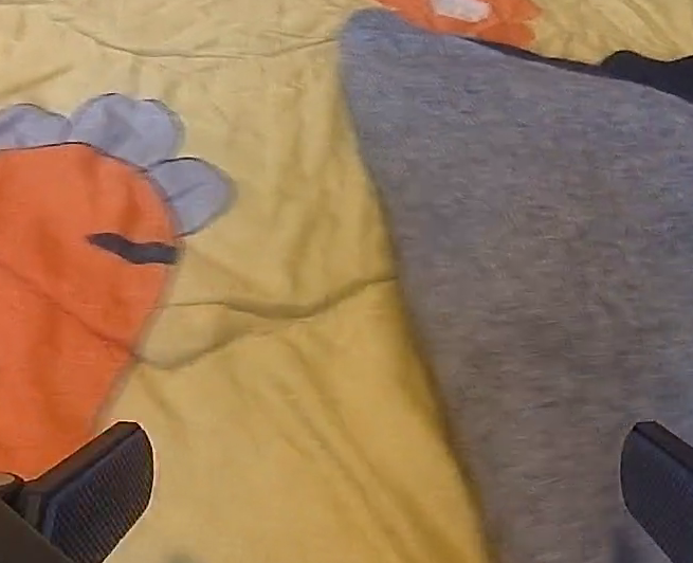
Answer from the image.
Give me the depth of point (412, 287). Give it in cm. 23.3cm
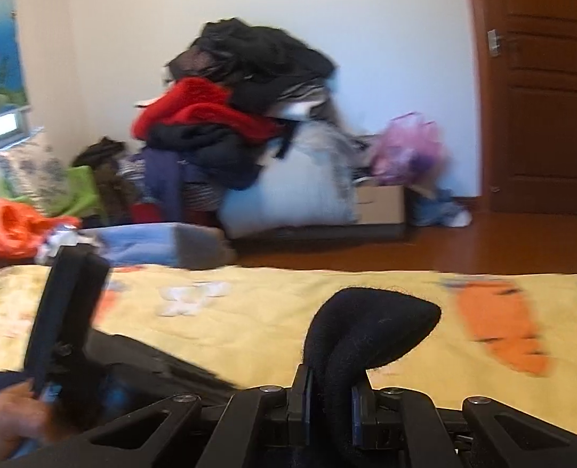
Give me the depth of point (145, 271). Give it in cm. 67.3cm
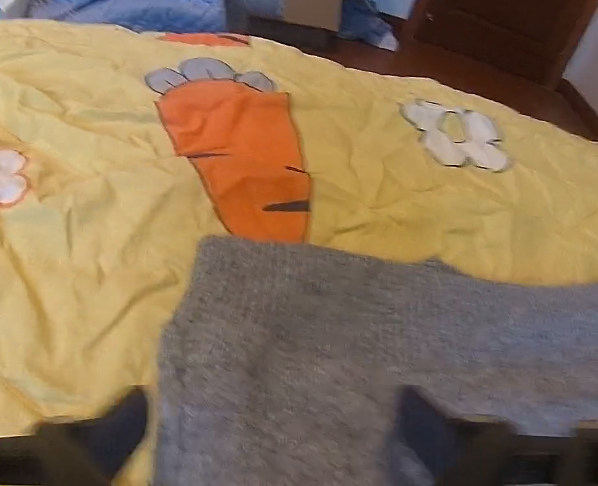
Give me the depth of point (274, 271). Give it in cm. 23.1cm
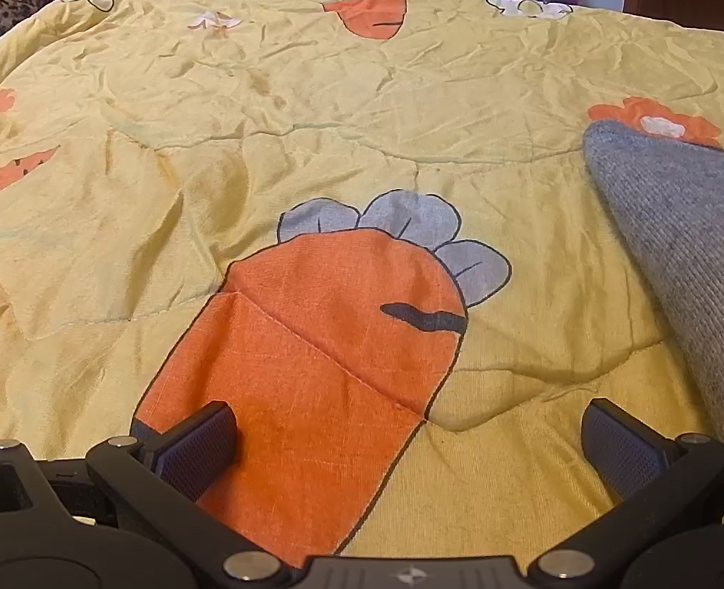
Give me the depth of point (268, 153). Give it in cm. 28.3cm
